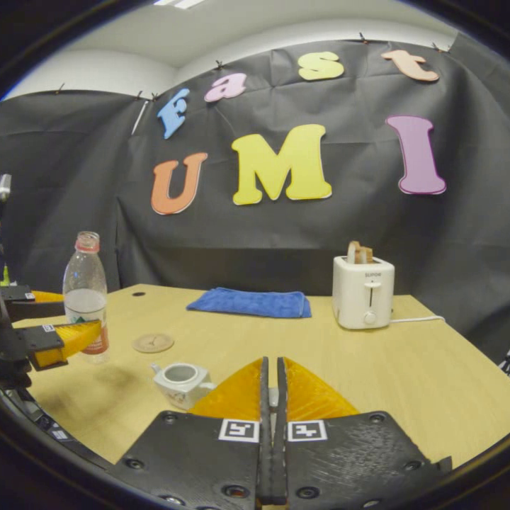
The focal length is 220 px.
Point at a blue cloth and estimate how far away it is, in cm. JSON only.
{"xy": [285, 305], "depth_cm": 63.7}
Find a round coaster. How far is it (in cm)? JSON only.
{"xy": [156, 342], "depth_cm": 40.6}
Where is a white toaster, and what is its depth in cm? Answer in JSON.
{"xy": [363, 280], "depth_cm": 44.7}
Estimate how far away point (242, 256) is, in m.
0.80
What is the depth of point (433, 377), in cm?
24.6
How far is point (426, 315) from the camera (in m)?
0.49
